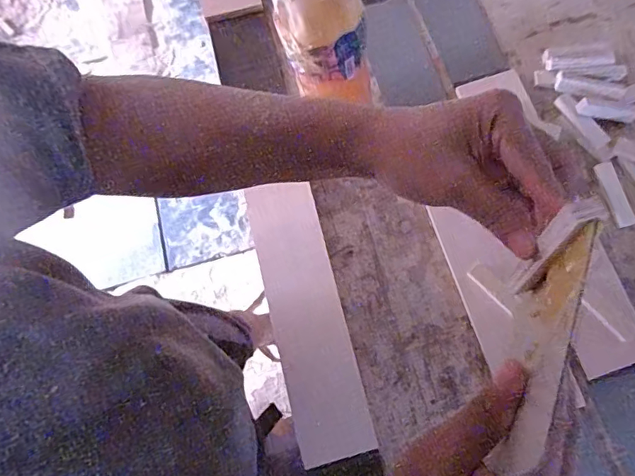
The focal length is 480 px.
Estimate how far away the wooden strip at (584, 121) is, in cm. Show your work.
Endpoints: (558, 96), (606, 146)
Real size ≈ 9.3 cm
Size in pixels = √((606 - 558)² + (146 - 96)²) = 69 px
Distance = focal length · real size / size in pixels = 480 · 9.3 / 69 = 64.7 cm
